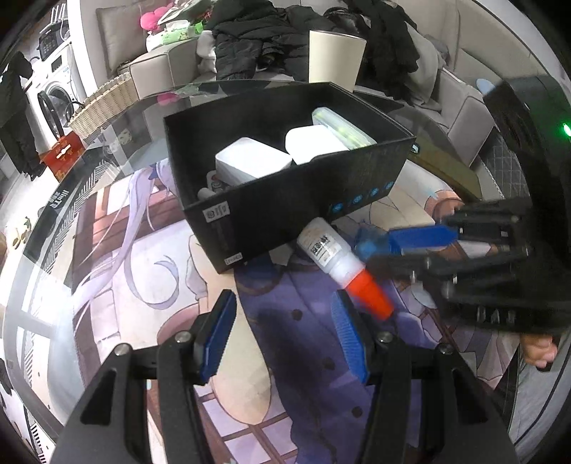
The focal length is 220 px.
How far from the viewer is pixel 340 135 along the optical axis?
17.0 cm

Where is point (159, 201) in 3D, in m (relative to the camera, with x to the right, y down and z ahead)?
(-0.119, -0.035, 0.184)

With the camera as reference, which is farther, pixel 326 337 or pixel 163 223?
pixel 163 223

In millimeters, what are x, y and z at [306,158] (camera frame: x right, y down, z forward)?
(17, -59, 155)

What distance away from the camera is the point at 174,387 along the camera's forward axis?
48mm

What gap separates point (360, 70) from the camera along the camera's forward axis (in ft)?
1.814

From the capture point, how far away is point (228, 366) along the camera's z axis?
0.118 m

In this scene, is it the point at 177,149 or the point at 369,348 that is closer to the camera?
the point at 369,348

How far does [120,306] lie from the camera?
130 mm

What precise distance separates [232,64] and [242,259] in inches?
27.53

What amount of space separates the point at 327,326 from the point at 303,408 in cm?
5.8

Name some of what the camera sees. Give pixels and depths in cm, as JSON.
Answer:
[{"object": "printed table mat", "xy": [150, 286], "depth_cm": 14.2}, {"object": "small plastic bottle", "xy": [330, 252], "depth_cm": 14.3}]

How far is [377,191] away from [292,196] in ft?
0.309

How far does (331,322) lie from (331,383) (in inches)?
1.64

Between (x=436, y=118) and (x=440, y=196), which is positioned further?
(x=436, y=118)

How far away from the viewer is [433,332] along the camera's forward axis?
12.8cm

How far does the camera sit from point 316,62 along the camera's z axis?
0.236 meters

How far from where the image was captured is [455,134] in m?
0.534
